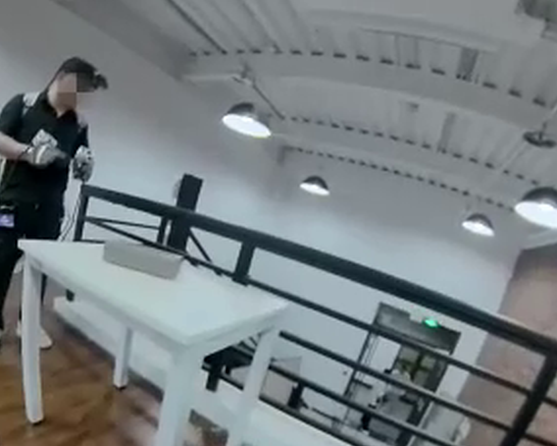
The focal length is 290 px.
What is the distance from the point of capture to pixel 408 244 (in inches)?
203.89

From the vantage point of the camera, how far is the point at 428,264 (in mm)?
4983

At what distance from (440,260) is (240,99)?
428.2cm

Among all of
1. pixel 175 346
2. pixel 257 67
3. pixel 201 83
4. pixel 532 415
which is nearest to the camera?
pixel 175 346

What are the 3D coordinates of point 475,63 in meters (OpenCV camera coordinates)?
(1.559, -1.392, 2.152)

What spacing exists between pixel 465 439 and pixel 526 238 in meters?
3.495

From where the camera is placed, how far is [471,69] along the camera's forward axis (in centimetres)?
225.4

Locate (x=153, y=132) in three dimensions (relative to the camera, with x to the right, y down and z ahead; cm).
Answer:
(-146.6, -113.0, 349.4)

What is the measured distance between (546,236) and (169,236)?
16.659 feet

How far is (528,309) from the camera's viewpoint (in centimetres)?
339.6

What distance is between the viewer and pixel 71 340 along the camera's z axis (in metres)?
1.484

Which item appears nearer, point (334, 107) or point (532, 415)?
point (532, 415)

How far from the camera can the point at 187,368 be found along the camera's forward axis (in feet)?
1.765

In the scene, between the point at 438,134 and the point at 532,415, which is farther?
the point at 438,134

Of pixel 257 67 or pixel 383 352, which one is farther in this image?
pixel 383 352

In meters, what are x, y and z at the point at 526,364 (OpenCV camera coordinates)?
(3.366, 1.655, 2.910)

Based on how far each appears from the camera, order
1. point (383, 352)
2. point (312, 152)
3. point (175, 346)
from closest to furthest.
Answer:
1. point (175, 346)
2. point (383, 352)
3. point (312, 152)

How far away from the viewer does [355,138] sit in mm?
4403

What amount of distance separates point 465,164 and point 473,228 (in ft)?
3.195

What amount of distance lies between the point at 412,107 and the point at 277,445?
3.490 m

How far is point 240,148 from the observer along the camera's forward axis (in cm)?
496.6

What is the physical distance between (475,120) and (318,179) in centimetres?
244.4

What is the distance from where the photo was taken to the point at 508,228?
14.939ft
